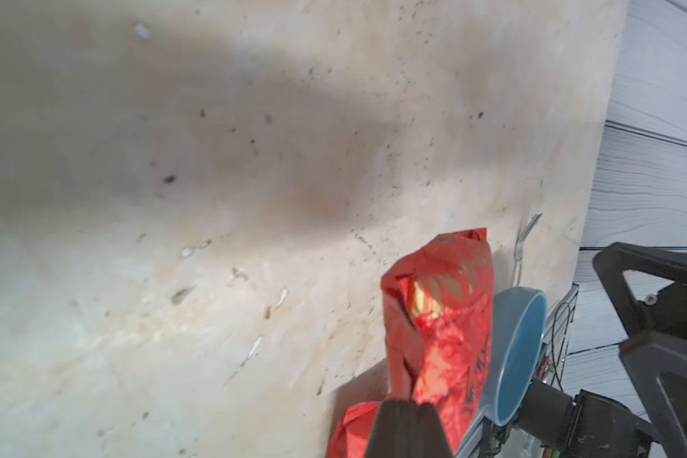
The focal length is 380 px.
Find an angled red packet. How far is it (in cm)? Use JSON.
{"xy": [437, 286], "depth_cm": 10.1}
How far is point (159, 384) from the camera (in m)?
0.129
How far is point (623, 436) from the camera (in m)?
0.404
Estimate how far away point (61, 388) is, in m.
0.107
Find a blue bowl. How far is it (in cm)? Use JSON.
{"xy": [520, 306], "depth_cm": 32.3}
